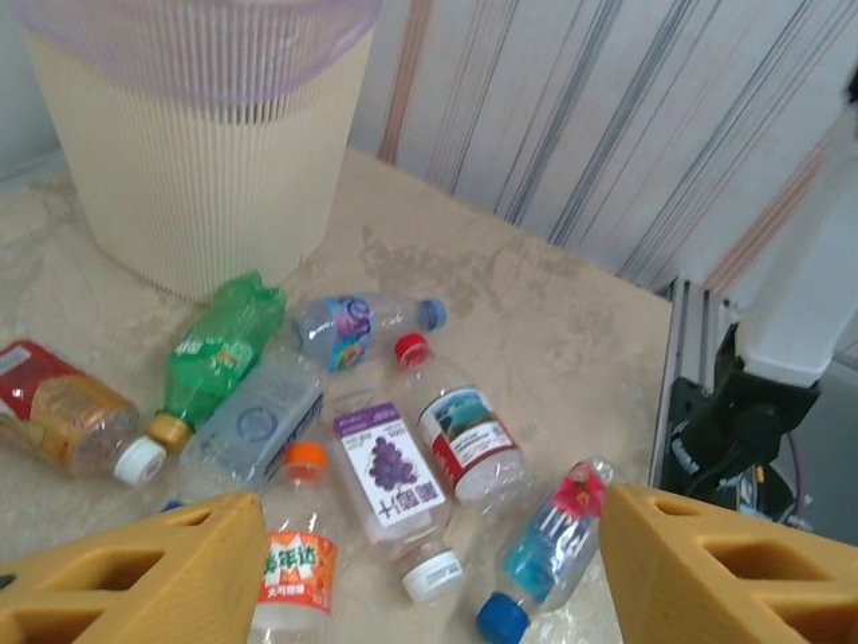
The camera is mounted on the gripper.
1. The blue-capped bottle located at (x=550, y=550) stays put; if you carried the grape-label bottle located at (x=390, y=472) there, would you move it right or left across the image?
right
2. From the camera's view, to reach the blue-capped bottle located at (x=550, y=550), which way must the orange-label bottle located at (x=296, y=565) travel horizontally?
right
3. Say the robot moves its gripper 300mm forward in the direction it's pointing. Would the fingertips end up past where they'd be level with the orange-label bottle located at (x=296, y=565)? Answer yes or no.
Yes
